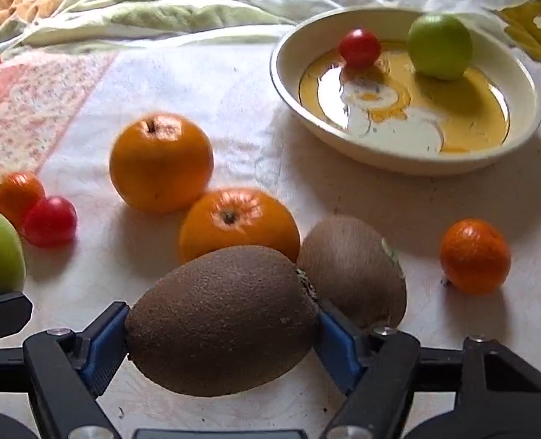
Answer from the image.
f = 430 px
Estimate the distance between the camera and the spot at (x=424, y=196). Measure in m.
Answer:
approx. 0.254 m
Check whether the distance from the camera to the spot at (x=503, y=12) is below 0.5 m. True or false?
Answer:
false
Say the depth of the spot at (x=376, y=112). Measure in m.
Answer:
approx. 0.295 m
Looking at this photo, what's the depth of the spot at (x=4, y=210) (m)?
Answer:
approx. 0.239 m
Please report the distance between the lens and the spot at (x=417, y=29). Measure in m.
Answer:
approx. 0.300 m
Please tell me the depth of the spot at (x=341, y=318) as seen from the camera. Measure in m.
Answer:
approx. 0.119 m
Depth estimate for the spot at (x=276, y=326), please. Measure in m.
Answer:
approx. 0.119 m
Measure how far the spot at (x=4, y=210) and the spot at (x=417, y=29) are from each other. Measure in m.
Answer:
approx. 0.318 m
